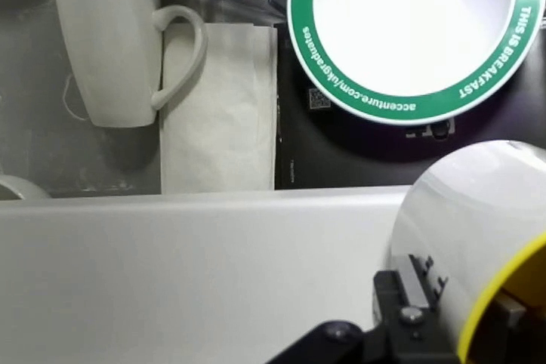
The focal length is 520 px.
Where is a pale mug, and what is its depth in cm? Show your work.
Position in the image: (106, 54)
Endpoints: (67, 52), (207, 52)
Apparent size = 207 - 67 = 140 px
Real size ≈ 9.8 cm
Distance from the camera = focal length · real size / apparent size = 520 · 9.8 / 140 = 36.4 cm
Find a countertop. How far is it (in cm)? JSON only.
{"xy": [80, 342], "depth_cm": 26.2}
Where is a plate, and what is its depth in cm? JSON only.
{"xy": [399, 103], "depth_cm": 33.9}
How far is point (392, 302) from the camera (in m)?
0.137
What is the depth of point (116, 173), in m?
0.451
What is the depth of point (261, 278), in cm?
24.0
